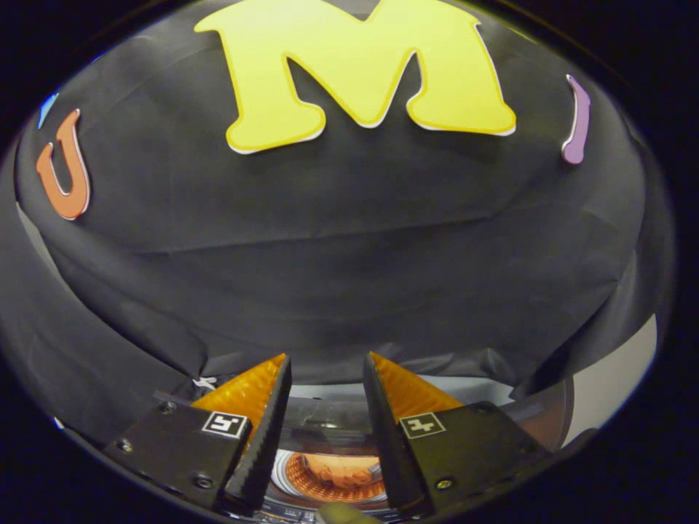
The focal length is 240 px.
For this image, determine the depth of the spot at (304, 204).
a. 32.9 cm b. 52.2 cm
a
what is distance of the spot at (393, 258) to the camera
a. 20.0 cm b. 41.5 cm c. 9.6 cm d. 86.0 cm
b
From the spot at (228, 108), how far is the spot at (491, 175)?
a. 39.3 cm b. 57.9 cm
a
